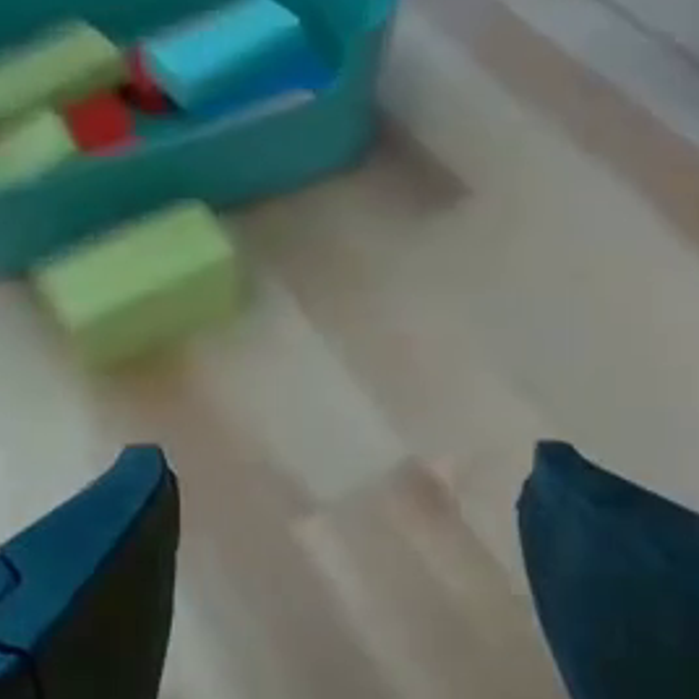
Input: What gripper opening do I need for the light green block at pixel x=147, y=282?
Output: 4.2 cm
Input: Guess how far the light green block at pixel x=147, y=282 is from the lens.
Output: 28.4 cm
